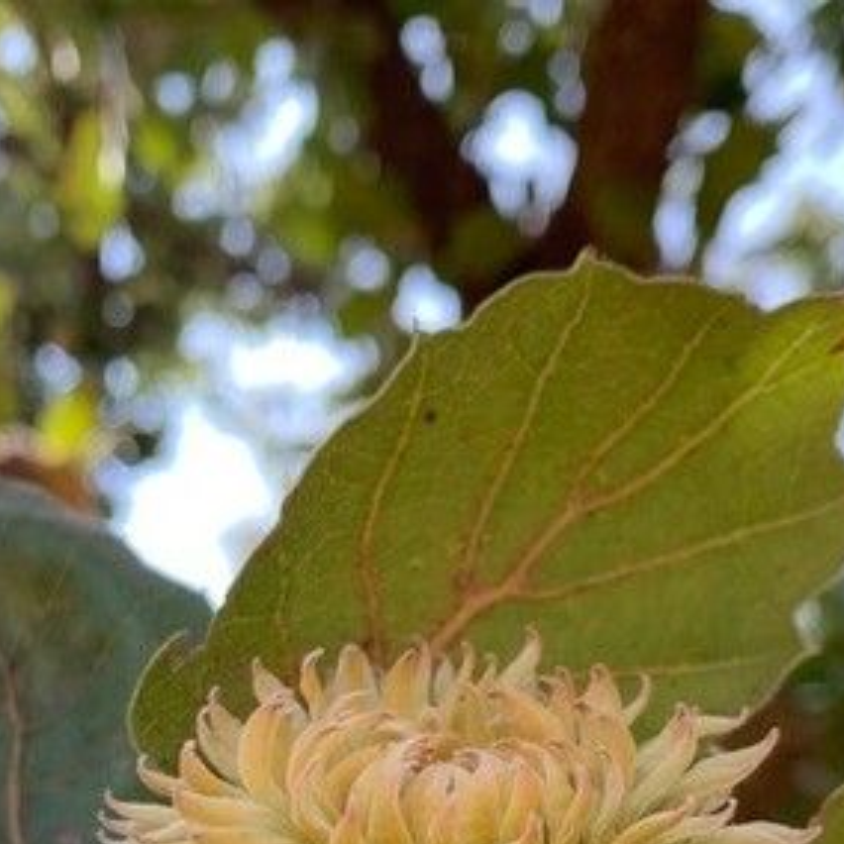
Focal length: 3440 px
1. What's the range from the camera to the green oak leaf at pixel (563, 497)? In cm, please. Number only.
20.3
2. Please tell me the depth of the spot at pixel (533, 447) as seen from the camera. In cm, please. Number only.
20.1
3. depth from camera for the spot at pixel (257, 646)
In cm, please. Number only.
20.0
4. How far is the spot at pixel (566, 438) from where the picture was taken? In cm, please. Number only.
20.1
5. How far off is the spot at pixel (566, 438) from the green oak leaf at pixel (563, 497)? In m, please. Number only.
0.004
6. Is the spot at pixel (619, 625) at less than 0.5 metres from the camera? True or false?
True.
